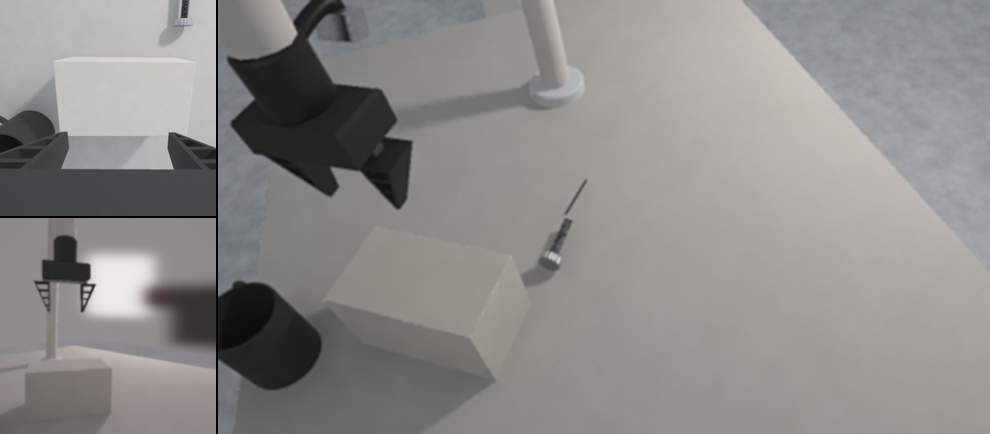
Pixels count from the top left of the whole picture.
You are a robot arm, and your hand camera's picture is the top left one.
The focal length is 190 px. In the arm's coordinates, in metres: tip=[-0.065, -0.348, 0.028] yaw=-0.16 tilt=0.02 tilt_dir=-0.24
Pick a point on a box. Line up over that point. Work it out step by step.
Box: at (123, 95)
Where the gripper would land: (118, 96)
Offset right in the image: about 0.006 m
Offset up in the image: about 0.001 m
Image right, in the arm's axes = (cos(yaw), sin(yaw)) = (cos(-0.16), sin(-0.16)) = (0.987, -0.159)
Image up, in the arm's axes = (-sin(yaw), cos(yaw)) = (0.159, 0.987)
Move = offset right * image right + offset up * image up = 0.006 * (0.987, -0.159) + 0.001 * (0.159, 0.987) = (0.006, 0.000) m
Target = tip + move = (-0.065, -0.348) + (0.006, 0.000) = (-0.059, -0.348) m
Distance to move = sqrt(0.006^2 + 0.000^2) = 0.006 m
Lined up to begin with (within 0.02 m)? 0.006 < 0.02, so yes
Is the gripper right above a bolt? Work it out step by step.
Bolt: at (184, 14)
Where the gripper would land: (118, 96)
Offset right in the image: about 0.101 m
Offset up in the image: about 0.109 m
Image right, in the arm's axes = (cos(yaw), sin(yaw)) = (cos(-0.16), sin(-0.16)) = (0.987, -0.159)
Image up, in the arm's axes = (-sin(yaw), cos(yaw)) = (0.159, 0.987)
Move = offset right * image right + offset up * image up = 0.101 * (0.987, -0.159) + 0.109 * (0.159, 0.987) = (0.117, 0.092) m
Target = tip + move = (-0.065, -0.348) + (0.117, 0.092) = (0.052, -0.256) m
Distance to move = sqrt(0.117^2 + 0.092^2) = 0.149 m
Lined up (within 0.02 m)? 0.149 >= 0.02, so no
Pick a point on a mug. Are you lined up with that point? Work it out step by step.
Mug: at (15, 127)
Where the gripper would land: (118, 96)
Offset right in the image: about -0.153 m
Offset up in the image: about -0.053 m
Image right, in the arm's axes = (cos(yaw), sin(yaw)) = (cos(-0.16), sin(-0.16)) = (0.987, -0.159)
Image up, in the arm's axes = (-sin(yaw), cos(yaw)) = (0.159, 0.987)
Move = offset right * image right + offset up * image up = -0.153 * (0.987, -0.159) + (-0.053) * (0.159, 0.987) = (-0.159, -0.028) m
Target = tip + move = (-0.065, -0.348) + (-0.159, -0.028) = (-0.224, -0.376) m
Distance to move = sqrt((-0.159)^2 + (-0.028)^2) = 0.161 m
Lined up (within 0.02 m)? 0.161 >= 0.02, so no
